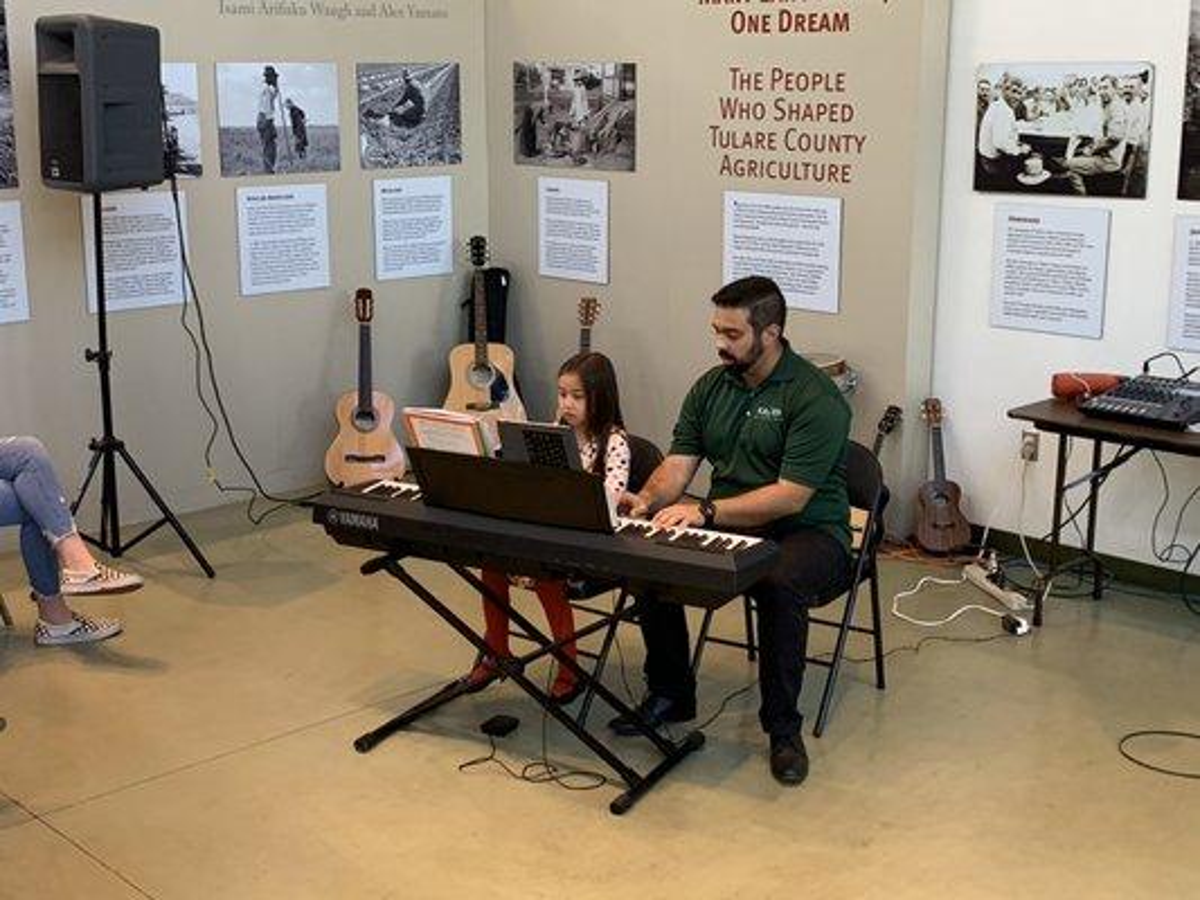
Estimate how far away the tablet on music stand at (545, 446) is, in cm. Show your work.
Endpoints: (499, 437), (580, 450)
Physical size: about 19.4 cm
Apparent size = sqrt((580 - 499)^2 + (450 - 437)^2) = 82 px
Focal length: about 1620 px
Distance from the camera = focal length * physical size / apparent size = 1620 * 19.4 / 82 = 383.3 cm
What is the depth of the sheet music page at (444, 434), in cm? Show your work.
Endpoints: (403, 426), (484, 436)
Physical size: about 19.8 cm
Apparent size = sqrt((484 - 403)^2 + (436 - 426)^2) = 82 px
Distance from the camera = focal length * physical size / apparent size = 1620 * 19.8 / 82 = 391.2 cm
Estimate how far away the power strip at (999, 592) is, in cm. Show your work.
Endpoints: (964, 566), (1025, 611)
Physical size: about 26.0 cm
Apparent size = sqrt((1025 - 964)^2 + (611 - 566)^2) = 76 px
Distance from the camera = focal length * physical size / apparent size = 1620 * 26.0 / 76 = 554.2 cm
